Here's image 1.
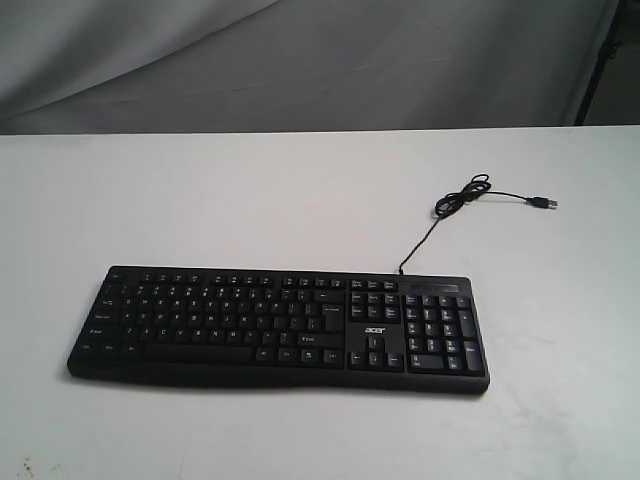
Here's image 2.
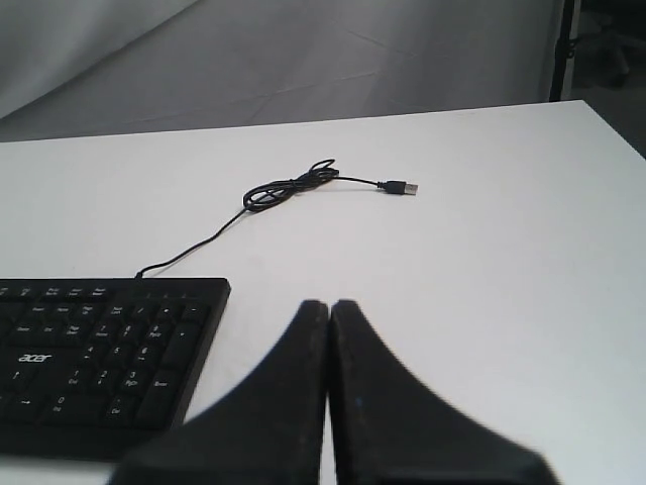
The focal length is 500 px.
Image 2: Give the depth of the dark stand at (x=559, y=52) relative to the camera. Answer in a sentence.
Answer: The range from the camera to the dark stand at (x=559, y=52) is 1028 millimeters.
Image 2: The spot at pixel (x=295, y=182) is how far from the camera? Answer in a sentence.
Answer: The depth of the spot at pixel (x=295, y=182) is 527 millimeters.
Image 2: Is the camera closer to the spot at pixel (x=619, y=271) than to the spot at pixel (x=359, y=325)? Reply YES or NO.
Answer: NO
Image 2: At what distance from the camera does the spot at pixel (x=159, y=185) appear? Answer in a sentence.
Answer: The estimated depth of the spot at pixel (x=159, y=185) from the camera is 566 millimeters.
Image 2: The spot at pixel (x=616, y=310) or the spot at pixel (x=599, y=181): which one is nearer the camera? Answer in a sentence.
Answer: In the comparison between the spot at pixel (x=616, y=310) and the spot at pixel (x=599, y=181), the closer to the camera is the spot at pixel (x=616, y=310).
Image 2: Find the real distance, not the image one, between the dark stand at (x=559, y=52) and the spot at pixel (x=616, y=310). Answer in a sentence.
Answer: The segment joining the dark stand at (x=559, y=52) and the spot at pixel (x=616, y=310) has a length of 835 millimeters.
